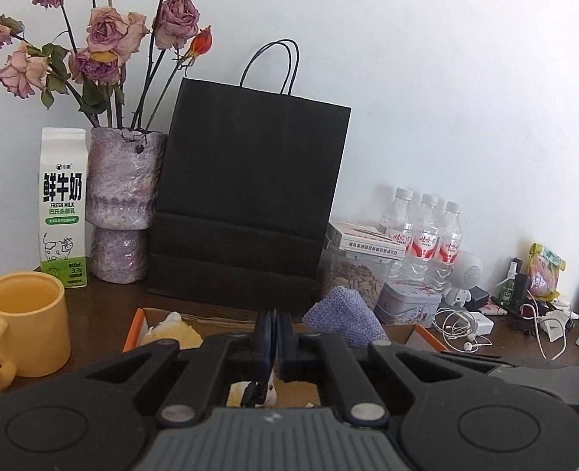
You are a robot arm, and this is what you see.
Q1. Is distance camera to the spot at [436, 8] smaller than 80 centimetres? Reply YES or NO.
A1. YES

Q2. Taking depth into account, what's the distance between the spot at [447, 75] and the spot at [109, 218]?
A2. Approximately 68.3 centimetres

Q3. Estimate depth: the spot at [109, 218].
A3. Approximately 41.9 centimetres

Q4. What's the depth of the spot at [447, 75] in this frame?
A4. Approximately 56.0 centimetres

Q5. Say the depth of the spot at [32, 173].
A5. Approximately 48.7 centimetres

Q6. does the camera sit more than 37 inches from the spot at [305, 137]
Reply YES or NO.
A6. NO

